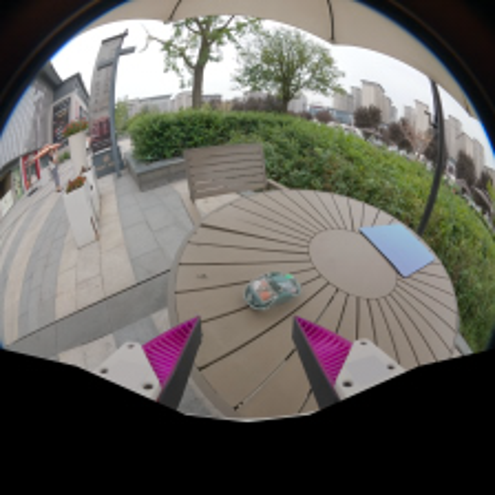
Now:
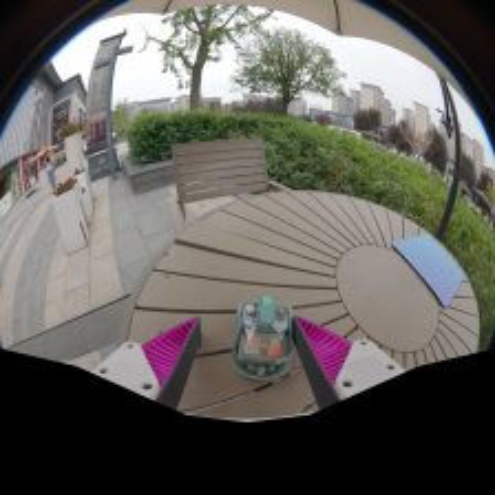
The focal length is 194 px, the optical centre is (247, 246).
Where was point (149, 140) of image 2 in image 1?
[153, 139]
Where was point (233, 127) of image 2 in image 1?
[234, 126]
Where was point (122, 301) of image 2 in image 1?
[136, 288]
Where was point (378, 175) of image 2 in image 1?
[371, 173]
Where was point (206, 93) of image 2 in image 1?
[207, 91]
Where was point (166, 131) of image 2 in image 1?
[171, 131]
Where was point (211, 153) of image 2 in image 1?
[217, 156]
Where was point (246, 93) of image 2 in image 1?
[246, 91]
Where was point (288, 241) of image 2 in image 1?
[278, 226]
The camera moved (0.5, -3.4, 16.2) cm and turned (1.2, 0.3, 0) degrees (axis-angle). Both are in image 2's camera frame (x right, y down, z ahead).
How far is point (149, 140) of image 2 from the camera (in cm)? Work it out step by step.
Same point in image 1: (153, 139)
Lens distortion: too large to triangulate
Estimated depth ≈ 236.9 cm
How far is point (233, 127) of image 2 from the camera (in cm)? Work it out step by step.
Same point in image 1: (234, 126)
Lens distortion: too large to triangulate
Estimated depth ≈ 308.5 cm
